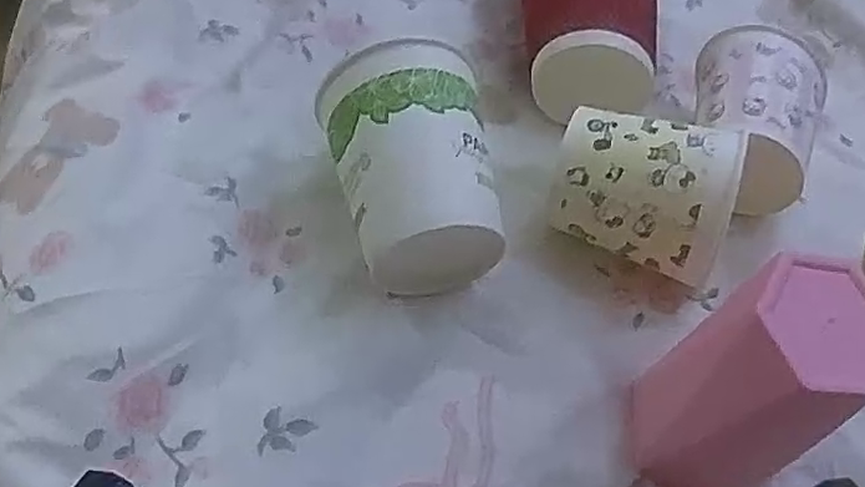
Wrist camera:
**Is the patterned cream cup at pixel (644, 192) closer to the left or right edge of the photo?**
Right

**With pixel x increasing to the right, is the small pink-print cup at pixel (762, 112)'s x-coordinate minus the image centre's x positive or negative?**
Positive

